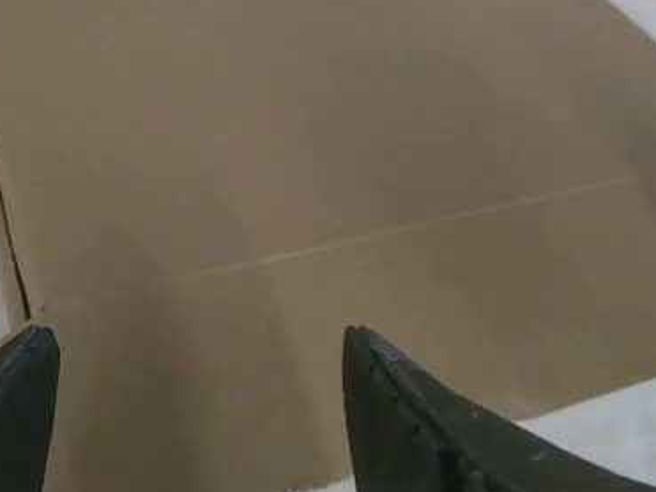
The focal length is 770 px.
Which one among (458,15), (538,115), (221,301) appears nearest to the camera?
(221,301)

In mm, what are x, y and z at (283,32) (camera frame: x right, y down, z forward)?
(-17, -76, 275)

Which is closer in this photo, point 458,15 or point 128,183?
point 128,183

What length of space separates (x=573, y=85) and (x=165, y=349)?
18.0cm

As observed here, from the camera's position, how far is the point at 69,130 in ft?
0.734

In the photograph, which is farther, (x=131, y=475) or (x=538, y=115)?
(x=538, y=115)

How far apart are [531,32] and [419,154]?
0.089 metres

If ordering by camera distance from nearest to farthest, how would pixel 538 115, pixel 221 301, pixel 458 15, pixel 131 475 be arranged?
1. pixel 131 475
2. pixel 221 301
3. pixel 538 115
4. pixel 458 15

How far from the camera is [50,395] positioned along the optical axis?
0.442 feet

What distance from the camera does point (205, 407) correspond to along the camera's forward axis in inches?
7.20

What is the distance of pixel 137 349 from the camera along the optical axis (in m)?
0.186

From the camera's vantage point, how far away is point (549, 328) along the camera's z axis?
0.730 ft

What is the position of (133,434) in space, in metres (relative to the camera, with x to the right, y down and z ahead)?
(-0.046, 0.044, 0.175)

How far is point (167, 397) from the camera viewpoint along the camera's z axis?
0.595 ft

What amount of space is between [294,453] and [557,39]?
7.78 inches

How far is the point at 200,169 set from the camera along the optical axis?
0.736 feet

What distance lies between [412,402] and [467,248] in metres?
0.127

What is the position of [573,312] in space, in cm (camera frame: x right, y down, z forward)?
(6.7, 1.9, 22.8)

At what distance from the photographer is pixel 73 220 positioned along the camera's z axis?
20.4 cm

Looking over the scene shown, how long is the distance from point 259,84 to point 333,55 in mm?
32

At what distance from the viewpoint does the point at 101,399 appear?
177 millimetres

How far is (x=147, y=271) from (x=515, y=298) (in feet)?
0.336
